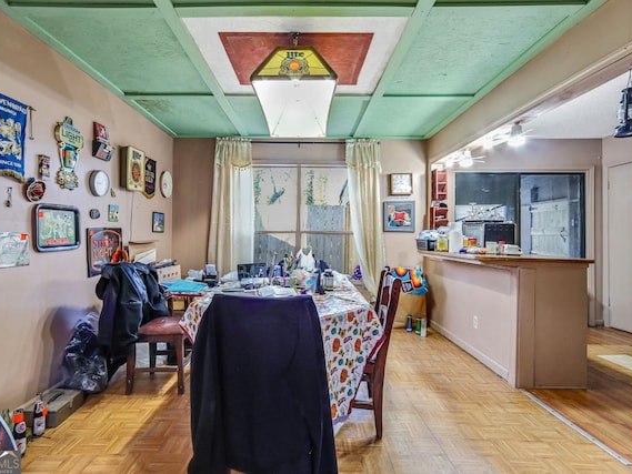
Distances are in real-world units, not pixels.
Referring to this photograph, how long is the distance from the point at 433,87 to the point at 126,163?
296cm

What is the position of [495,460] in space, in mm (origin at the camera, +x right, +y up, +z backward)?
(957, -1191, -1764)

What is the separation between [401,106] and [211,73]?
1861 mm

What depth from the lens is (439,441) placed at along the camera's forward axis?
1.91 meters

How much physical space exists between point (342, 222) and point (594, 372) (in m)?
2.94

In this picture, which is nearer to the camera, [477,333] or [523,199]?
[477,333]

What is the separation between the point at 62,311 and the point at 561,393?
12.5 ft

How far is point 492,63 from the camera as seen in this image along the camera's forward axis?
8.36 ft

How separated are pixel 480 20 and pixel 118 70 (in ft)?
8.76

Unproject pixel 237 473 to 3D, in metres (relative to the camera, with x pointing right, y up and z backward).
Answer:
(-0.40, -1.20, -1.63)

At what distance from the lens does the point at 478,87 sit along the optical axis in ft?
9.68

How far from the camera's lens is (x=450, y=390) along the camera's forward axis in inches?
99.7

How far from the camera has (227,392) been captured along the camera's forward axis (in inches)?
50.7

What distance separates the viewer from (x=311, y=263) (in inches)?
138

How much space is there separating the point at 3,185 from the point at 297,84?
1.88m

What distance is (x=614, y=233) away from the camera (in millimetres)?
4308

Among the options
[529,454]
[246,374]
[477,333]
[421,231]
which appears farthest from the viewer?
[421,231]

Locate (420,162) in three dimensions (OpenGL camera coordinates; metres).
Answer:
(1.41, 1.01, -4.44)

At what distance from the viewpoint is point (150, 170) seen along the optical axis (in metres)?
3.64

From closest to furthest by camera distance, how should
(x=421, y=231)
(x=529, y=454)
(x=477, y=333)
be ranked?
1. (x=529, y=454)
2. (x=477, y=333)
3. (x=421, y=231)

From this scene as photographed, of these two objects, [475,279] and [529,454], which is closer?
[529,454]

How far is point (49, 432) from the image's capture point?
1.88m

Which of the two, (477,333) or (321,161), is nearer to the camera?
(477,333)
